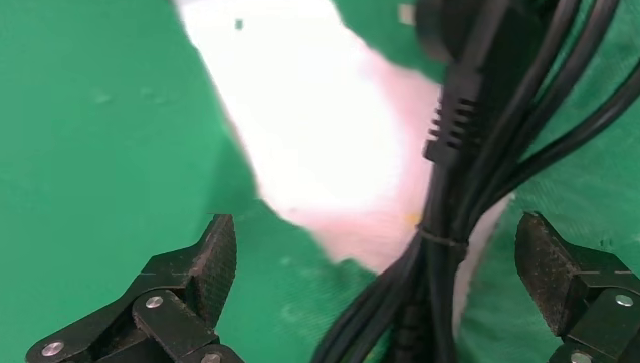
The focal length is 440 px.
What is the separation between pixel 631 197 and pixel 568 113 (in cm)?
3.5

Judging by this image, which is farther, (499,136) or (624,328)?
(499,136)

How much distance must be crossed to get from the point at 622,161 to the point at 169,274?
0.475 feet

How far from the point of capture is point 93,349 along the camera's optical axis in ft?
0.313

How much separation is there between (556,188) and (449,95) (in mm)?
60

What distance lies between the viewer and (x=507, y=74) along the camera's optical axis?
0.110 m

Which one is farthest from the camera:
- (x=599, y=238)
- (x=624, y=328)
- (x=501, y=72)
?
(x=599, y=238)

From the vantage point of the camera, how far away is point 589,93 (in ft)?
0.448

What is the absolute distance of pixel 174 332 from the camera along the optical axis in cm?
9.4

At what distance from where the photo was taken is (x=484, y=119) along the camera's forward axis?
0.113 meters

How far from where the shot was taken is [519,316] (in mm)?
148

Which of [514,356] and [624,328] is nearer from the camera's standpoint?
[624,328]

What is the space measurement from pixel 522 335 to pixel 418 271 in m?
0.052

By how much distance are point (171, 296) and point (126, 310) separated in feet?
0.038

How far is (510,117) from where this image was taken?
0.372ft

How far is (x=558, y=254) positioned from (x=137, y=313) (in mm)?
111

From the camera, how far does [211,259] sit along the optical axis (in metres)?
0.132

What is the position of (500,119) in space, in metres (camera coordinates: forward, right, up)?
(0.114, 0.048, 0.017)

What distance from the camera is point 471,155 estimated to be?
0.117 meters

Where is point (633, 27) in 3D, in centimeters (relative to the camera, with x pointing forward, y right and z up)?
(13.2, 9.9, 4.9)

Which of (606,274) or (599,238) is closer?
(606,274)

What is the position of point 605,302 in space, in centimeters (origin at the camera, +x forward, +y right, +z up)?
(9.5, 6.6, -2.8)

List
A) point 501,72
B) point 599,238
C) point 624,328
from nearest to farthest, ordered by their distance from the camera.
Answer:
point 624,328 → point 501,72 → point 599,238
